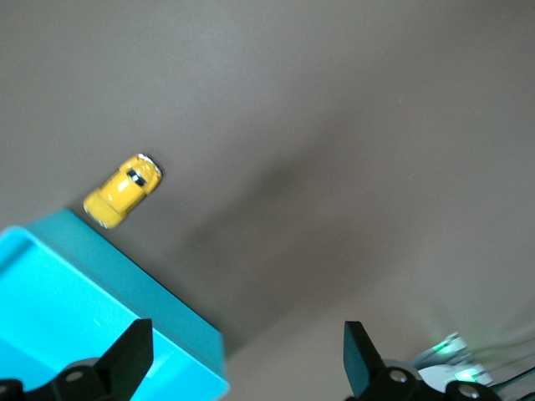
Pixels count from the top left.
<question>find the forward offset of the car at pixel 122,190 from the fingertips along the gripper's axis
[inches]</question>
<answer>9.5 in along the approach axis.</answer>
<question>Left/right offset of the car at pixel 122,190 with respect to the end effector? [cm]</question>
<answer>For the car at pixel 122,190: 17.3 cm to the left.</answer>
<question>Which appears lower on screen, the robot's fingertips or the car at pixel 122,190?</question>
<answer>The robot's fingertips are lower in the photo.</answer>
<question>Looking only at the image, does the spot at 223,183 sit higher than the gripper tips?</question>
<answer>Yes.</answer>
